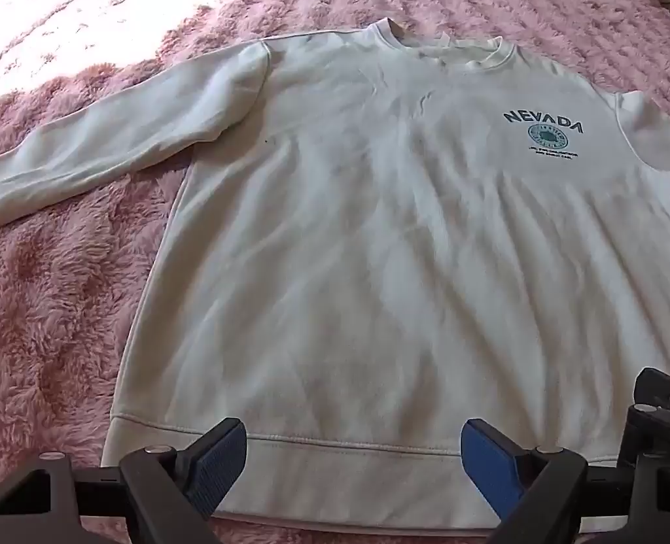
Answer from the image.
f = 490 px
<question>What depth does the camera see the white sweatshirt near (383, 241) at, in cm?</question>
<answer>40 cm</answer>
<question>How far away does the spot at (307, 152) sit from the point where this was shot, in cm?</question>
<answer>47 cm</answer>
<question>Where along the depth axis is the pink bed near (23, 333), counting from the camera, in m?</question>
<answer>0.34 m</answer>
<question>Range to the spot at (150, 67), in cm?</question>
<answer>58 cm</answer>
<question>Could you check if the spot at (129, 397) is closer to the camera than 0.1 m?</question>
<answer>No</answer>
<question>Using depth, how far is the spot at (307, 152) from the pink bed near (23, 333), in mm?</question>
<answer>306 mm</answer>
